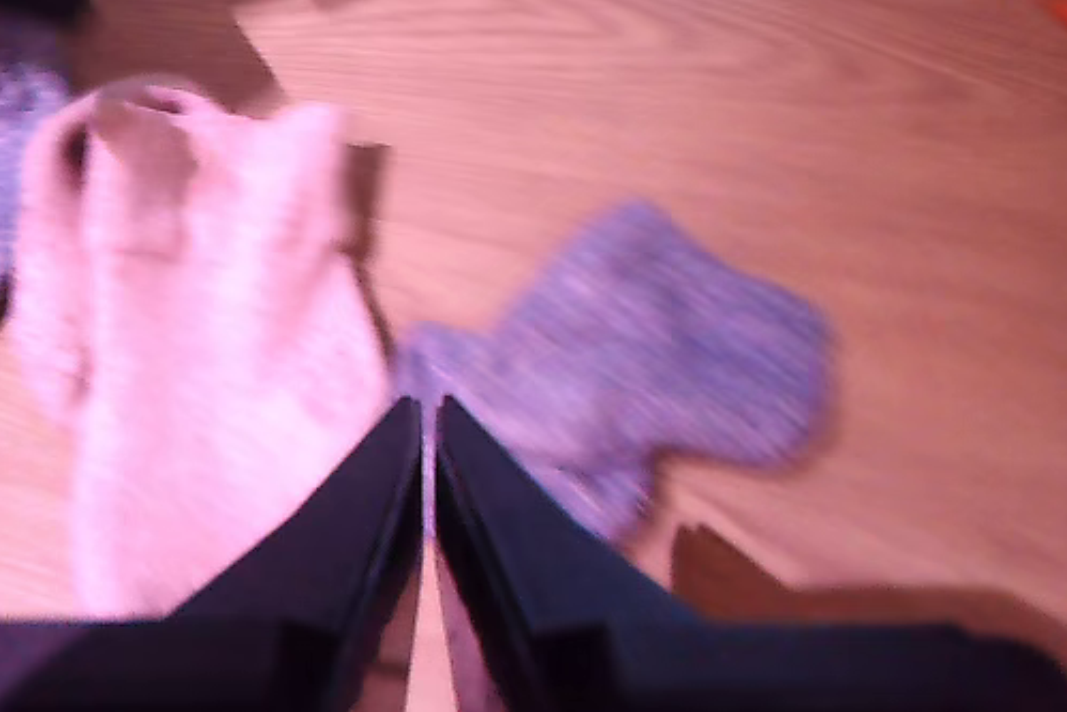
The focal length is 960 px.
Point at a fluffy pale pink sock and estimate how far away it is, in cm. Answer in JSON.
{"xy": [195, 330], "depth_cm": 31.4}
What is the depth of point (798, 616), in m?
0.29
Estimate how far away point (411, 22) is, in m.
0.40
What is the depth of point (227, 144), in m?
0.33
